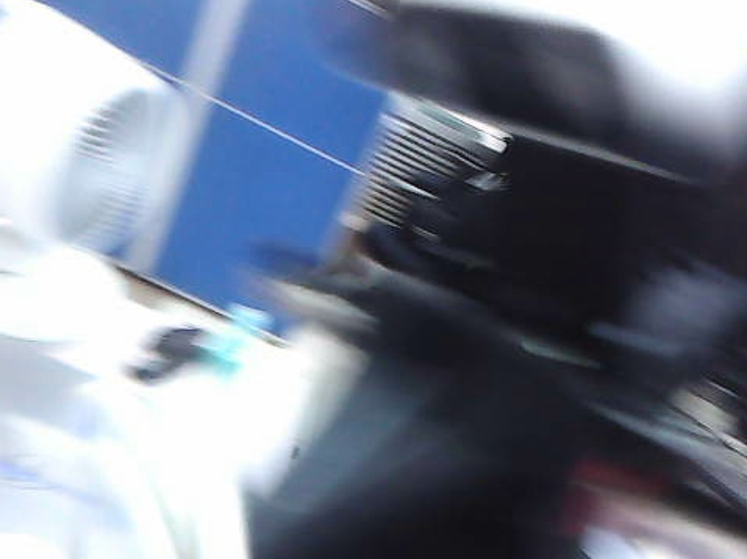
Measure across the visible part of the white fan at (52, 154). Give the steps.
Actual size ≈ 30.9 cm
Opposite edges: (30, 339), (69, 18)
Apparent size = √((69 - 30)² + (339 - 18)²) = 323 px
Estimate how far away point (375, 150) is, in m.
2.461
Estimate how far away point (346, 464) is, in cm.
12.7
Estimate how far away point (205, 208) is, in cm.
261.4
